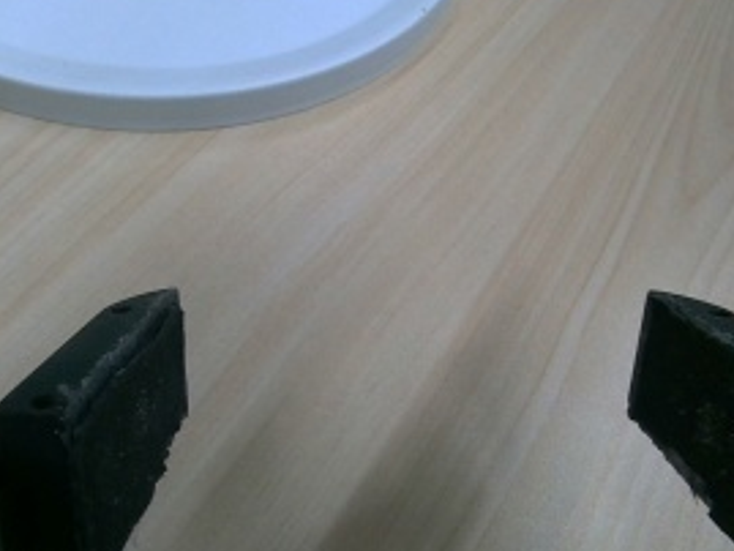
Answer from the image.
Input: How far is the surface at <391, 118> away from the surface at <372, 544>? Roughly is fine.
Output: 11 centimetres
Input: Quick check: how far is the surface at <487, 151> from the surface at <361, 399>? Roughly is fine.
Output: 8 centimetres
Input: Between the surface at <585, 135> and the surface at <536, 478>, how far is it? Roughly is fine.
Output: 11 centimetres
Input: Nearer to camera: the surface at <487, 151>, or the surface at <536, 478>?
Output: The surface at <536, 478>
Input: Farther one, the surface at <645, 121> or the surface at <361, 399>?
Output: The surface at <645, 121>
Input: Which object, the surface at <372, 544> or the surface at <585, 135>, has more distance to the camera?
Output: The surface at <585, 135>
